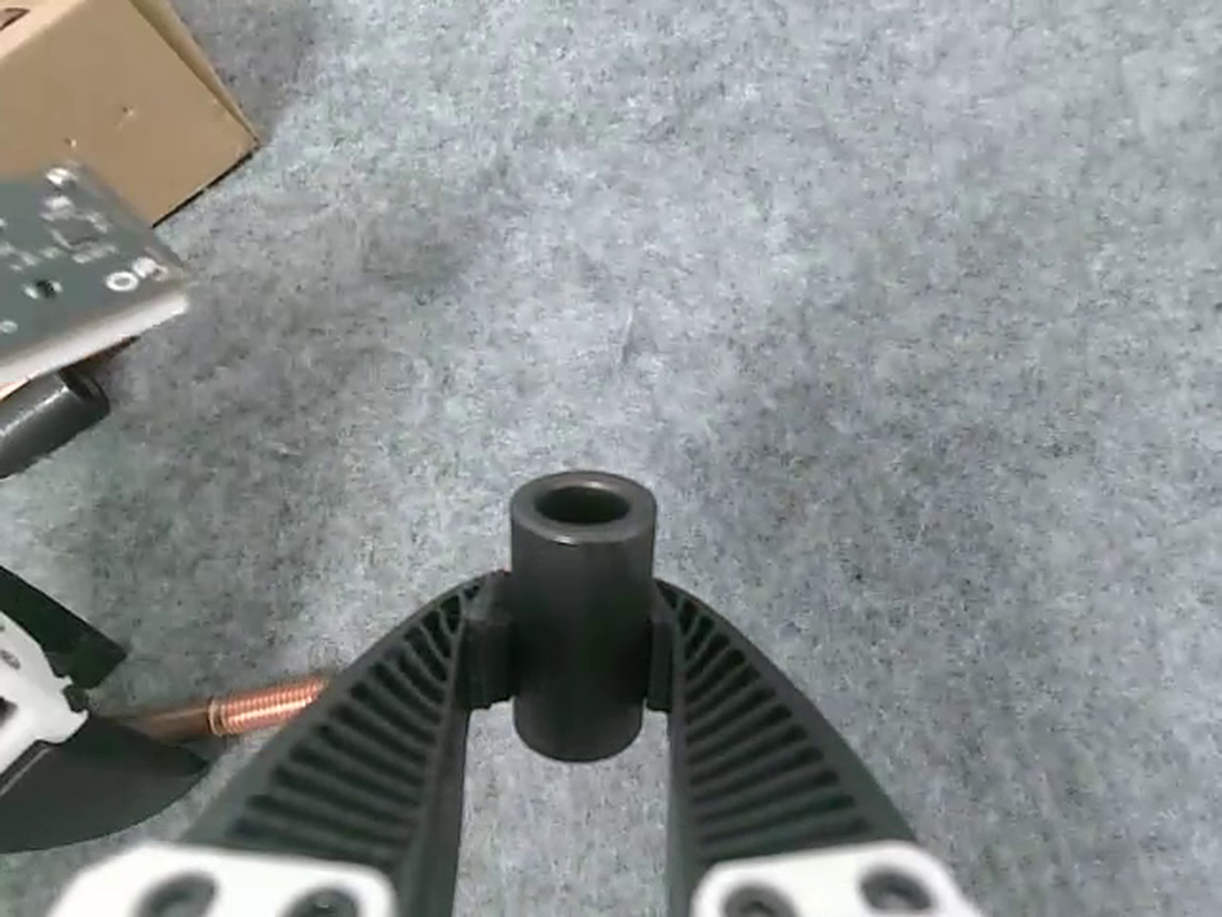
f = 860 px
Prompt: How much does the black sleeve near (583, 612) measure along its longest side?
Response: About 4.2 cm.

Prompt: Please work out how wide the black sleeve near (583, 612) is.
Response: About 1.9 cm across.

